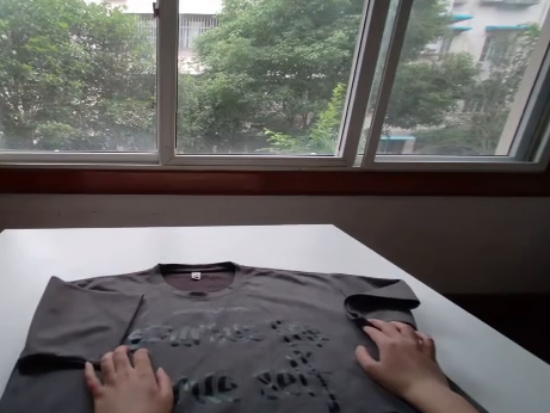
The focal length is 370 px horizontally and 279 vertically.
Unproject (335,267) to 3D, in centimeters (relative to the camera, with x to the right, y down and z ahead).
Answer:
(11.3, 16.0, 81.6)

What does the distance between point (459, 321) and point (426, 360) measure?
17.5cm

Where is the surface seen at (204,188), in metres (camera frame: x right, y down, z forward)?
(-0.292, -0.102, 1.526)

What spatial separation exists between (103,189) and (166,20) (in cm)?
80.4

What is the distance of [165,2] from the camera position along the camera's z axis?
111.0cm

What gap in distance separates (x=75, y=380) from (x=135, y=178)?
1.073 meters

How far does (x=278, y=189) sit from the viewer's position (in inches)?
67.52

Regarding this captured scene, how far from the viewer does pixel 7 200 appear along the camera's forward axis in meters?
1.245

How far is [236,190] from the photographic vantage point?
160.5 cm

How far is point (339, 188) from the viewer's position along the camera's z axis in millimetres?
1766

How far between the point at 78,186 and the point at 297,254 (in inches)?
36.36

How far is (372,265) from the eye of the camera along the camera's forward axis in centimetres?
84.9

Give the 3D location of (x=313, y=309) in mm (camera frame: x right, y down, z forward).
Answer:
(56, 223, 655)

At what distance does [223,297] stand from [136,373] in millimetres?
256

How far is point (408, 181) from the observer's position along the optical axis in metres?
1.872

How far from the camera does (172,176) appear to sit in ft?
4.597

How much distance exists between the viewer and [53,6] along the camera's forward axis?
5.261 meters
